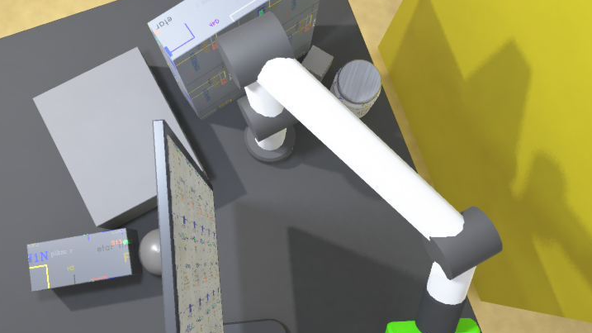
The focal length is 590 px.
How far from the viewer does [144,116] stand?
32.02 inches

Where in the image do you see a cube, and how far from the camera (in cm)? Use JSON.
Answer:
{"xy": [317, 62], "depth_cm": 88.8}

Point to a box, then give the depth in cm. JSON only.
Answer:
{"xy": [111, 135], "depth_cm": 80.7}

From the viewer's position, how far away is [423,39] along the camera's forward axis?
4.602 ft

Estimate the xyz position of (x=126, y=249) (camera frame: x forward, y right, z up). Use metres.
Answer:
(0.796, -0.230, -0.113)

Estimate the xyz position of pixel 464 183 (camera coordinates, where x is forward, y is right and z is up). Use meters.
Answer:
(1.473, 0.419, -0.041)

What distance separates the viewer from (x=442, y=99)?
141.9 cm

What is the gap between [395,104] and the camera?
1742 millimetres

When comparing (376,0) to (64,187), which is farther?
(376,0)

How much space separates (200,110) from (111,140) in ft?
0.428

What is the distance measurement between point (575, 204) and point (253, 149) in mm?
567

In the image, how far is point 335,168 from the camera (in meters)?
0.902

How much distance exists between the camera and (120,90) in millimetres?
817

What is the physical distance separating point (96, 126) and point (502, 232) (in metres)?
0.947

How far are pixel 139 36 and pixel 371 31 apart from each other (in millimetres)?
996

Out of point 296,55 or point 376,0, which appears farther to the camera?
point 376,0

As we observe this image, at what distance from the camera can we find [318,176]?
0.898m

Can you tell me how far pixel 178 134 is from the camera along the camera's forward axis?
81.2cm
